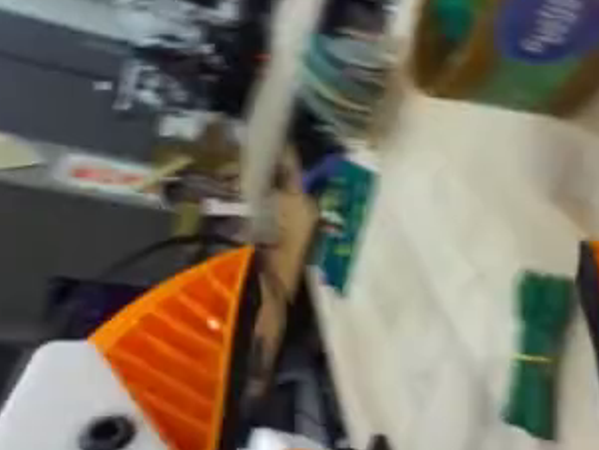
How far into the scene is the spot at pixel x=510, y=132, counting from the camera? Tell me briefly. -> Looks like 0.55 meters.
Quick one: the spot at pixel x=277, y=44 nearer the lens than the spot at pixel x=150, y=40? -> yep
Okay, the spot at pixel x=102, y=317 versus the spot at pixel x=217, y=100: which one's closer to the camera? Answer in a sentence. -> Pretty sure it's the spot at pixel x=102, y=317.
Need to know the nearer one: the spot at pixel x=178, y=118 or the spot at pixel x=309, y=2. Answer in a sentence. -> The spot at pixel x=309, y=2 is closer.
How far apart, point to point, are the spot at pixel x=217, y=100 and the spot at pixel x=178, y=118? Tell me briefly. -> Around 0.66 meters, point to point.
